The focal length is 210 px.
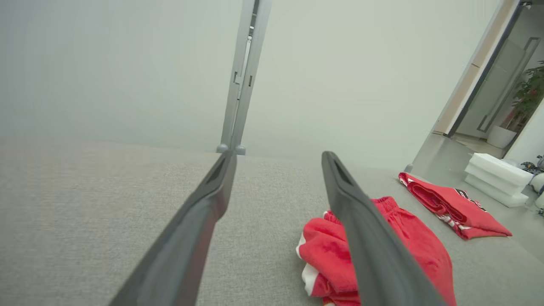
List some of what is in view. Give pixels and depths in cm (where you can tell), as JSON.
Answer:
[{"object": "glazed doorway", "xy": [488, 85], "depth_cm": 321.8}, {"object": "potted plant", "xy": [527, 93]}]

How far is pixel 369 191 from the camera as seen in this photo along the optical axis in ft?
1.488

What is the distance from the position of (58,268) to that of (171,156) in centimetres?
23.0

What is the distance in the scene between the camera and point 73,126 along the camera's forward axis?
0.616 metres

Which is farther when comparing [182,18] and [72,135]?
[72,135]

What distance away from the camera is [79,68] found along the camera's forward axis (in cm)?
55.4

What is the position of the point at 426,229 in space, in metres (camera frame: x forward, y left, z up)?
(0.249, -0.192, -0.103)

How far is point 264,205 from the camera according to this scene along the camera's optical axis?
0.323m

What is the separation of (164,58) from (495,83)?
486.6 centimetres

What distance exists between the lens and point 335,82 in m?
0.781

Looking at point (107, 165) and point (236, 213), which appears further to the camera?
point (107, 165)

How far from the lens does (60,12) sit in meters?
0.487

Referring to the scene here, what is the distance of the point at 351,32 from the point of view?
2.329 ft

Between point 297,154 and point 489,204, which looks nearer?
point 297,154

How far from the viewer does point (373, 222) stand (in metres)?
0.068

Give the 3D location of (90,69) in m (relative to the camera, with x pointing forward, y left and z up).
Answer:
(0.561, 0.510, 0.218)

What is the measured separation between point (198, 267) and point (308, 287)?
0.182 meters

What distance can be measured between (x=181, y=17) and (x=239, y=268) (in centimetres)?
63.7
